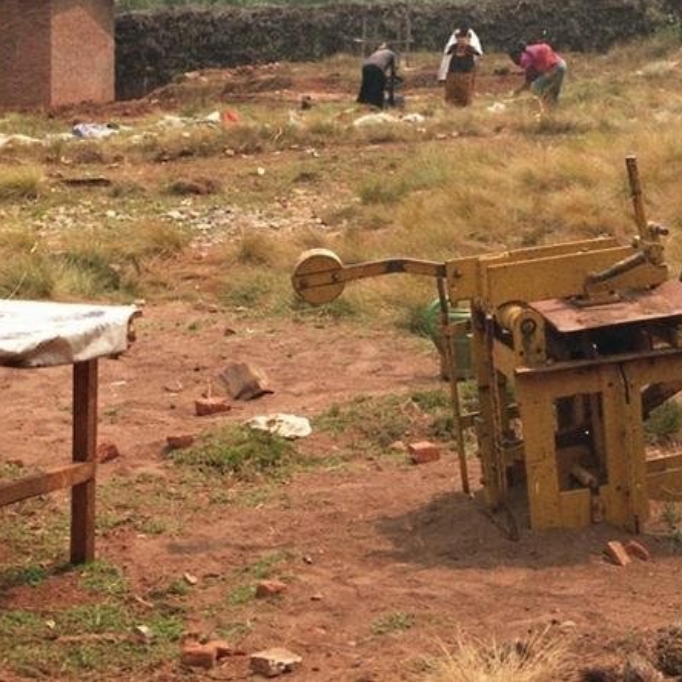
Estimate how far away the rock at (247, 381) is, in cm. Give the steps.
Edges: (215, 381), (269, 381)
Real size ≈ 24.8 cm
Size in pixels = 269 − 215 = 54 px
Focal length ≈ 1580 px
Distance = focal length × real size ÷ size in pixels = 1580 × 24.8 ÷ 54 = 725.6 cm
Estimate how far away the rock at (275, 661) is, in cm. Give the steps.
Edges: (249, 666), (301, 657)
Real size ≈ 13.6 cm
Size in pixels = √((301 − 249)² + (666 − 657)²) = 53 px
Distance = focal length × real size ÷ size in pixels = 1580 × 13.6 ÷ 53 = 405.4 cm
